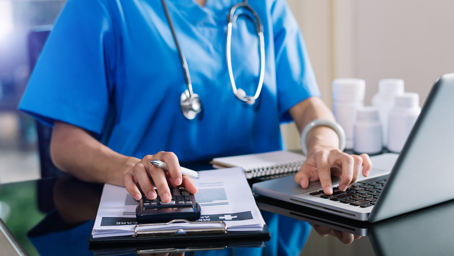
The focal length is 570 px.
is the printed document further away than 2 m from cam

No

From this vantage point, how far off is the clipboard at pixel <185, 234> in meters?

0.679 m

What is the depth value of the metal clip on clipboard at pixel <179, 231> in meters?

0.676 m

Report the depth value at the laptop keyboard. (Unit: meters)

0.798 m

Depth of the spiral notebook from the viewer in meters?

1.017 m

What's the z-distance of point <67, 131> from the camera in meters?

1.038 m

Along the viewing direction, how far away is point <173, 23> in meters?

1.149 m

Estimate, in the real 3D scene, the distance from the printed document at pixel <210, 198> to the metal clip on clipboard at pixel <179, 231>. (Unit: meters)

0.126 m

